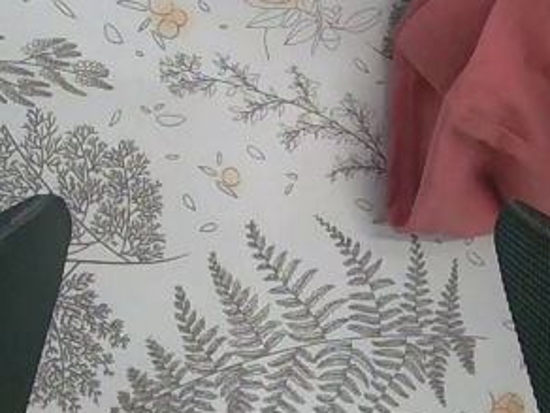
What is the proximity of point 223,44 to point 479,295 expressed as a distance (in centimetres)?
15.5

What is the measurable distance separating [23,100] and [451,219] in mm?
170

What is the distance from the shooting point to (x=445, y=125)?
0.271 metres

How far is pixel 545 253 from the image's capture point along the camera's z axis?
12.2cm

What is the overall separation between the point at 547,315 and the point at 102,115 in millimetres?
190

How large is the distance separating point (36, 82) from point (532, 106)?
18.5cm

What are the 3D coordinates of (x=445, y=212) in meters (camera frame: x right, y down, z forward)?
(0.067, 0.002, 0.293)

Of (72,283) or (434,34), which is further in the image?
(434,34)

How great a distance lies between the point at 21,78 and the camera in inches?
10.26

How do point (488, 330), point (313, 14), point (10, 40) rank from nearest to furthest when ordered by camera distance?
point (10, 40) → point (313, 14) → point (488, 330)

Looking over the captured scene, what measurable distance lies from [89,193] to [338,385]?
4.83 inches

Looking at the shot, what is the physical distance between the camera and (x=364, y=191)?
0.309 meters

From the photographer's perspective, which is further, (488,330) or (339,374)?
(488,330)

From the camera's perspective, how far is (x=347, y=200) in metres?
0.306

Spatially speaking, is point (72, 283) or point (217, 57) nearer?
point (72, 283)

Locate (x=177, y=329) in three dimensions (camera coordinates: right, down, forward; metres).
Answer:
(-0.035, 0.044, 0.278)

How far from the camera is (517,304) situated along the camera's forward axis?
0.139 meters

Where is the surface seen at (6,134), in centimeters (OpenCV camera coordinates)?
(-9.4, -2.5, 25.8)

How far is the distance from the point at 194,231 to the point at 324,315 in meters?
0.063

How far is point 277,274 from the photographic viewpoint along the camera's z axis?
293 mm

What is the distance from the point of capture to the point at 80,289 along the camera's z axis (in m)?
0.265

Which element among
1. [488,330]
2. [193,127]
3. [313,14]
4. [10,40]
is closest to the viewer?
[10,40]

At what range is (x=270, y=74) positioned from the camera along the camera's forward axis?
0.296m
